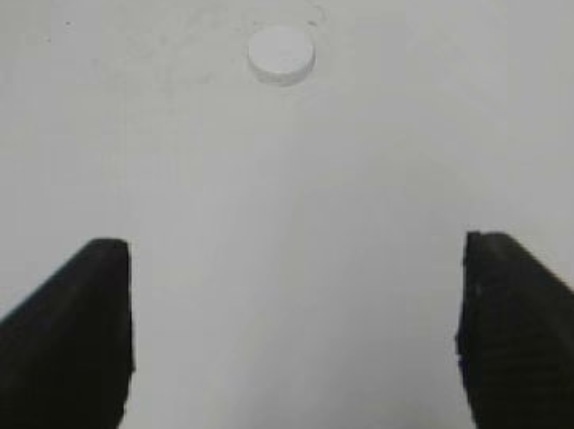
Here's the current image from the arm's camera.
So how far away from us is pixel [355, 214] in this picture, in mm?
375 millimeters
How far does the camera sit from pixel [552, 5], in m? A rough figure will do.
0.44 meters
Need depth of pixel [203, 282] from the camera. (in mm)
357 millimeters
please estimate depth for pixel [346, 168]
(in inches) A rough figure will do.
15 inches
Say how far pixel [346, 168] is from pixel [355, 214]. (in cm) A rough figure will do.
3 centimeters
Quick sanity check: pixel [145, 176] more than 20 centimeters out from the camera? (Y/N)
Y
